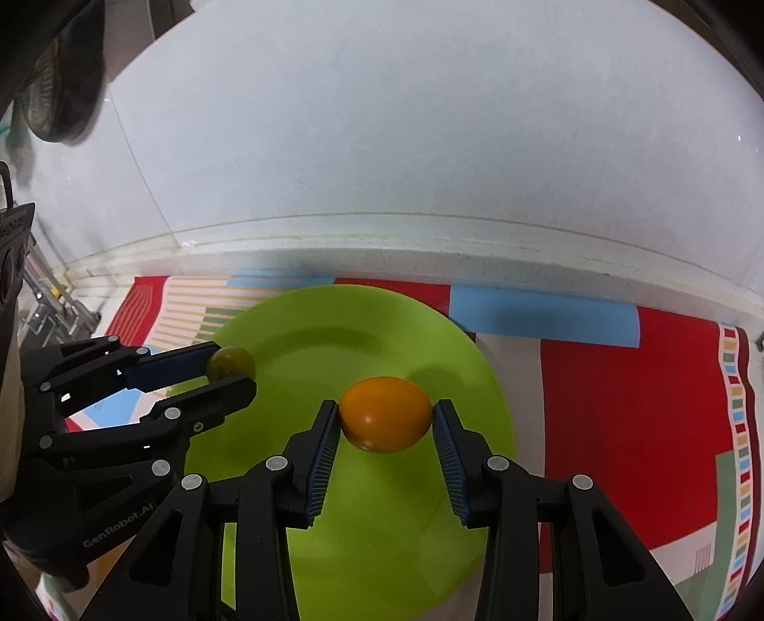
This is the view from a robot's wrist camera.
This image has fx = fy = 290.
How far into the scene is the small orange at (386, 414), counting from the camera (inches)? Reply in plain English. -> Relative to the camera, the small orange at (386, 414) sits at a depth of 4.2 inches.
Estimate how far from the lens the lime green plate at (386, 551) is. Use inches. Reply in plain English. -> The range from the camera to the lime green plate at (386, 551) is 4.5 inches.
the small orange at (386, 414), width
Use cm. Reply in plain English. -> For the small orange at (386, 414), the width is 3.6 centimetres.
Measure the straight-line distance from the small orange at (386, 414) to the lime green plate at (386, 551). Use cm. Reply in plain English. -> Measured point to point, the small orange at (386, 414) and the lime green plate at (386, 551) are 7.8 centimetres apart.
